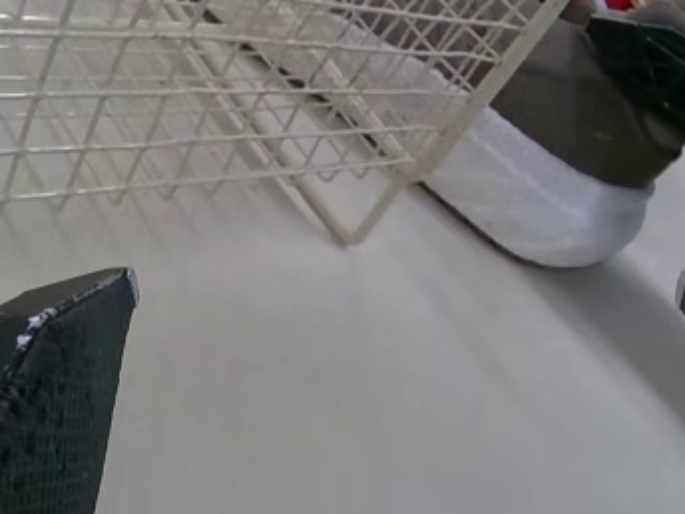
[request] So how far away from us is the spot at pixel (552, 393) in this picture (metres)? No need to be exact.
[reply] 0.24 metres
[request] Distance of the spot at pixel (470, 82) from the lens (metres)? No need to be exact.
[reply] 0.25 metres
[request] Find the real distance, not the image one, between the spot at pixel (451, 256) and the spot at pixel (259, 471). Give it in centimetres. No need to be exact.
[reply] 12 centimetres
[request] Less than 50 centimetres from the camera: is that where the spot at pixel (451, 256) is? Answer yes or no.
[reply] yes
